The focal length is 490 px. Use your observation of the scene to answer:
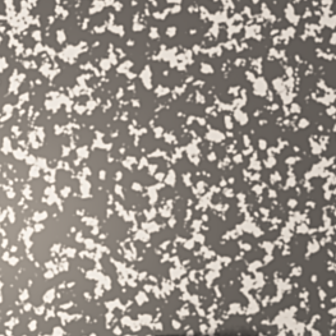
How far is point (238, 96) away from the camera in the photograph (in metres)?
0.198

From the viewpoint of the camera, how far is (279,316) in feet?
0.641

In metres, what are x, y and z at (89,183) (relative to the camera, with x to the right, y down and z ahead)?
(-0.032, 0.006, 0.210)

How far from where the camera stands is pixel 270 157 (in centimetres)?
19.6

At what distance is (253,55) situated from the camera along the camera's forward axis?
19.7cm

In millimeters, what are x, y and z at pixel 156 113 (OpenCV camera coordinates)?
(-4, -23, 205)

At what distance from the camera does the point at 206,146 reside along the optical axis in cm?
20.1

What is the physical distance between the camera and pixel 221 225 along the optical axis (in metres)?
0.200

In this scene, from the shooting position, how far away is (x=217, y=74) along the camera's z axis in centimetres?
20.0

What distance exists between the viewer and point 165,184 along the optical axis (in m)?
0.204

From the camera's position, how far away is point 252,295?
198mm
